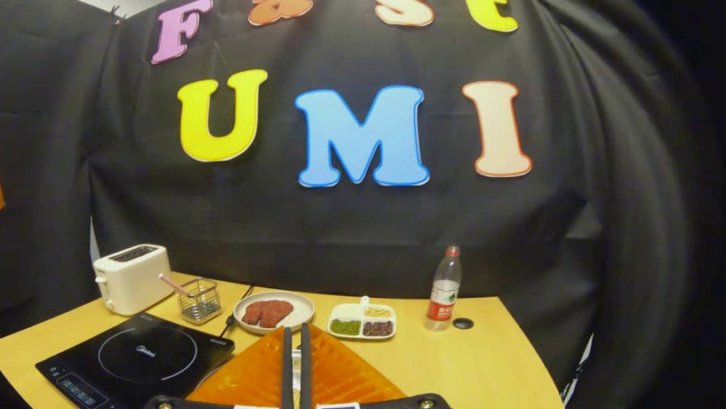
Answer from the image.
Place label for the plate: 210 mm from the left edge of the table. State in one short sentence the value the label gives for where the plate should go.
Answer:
The label gives 210 mm from the left edge of the table.
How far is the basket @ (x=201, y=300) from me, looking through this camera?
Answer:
602 mm
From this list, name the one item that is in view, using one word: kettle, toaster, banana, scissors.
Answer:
Toaster
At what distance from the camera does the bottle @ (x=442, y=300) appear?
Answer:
599 mm
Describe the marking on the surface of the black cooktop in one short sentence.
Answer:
It has a thin, light-coloured circle marked on it.
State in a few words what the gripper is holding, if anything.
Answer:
Nothing visible
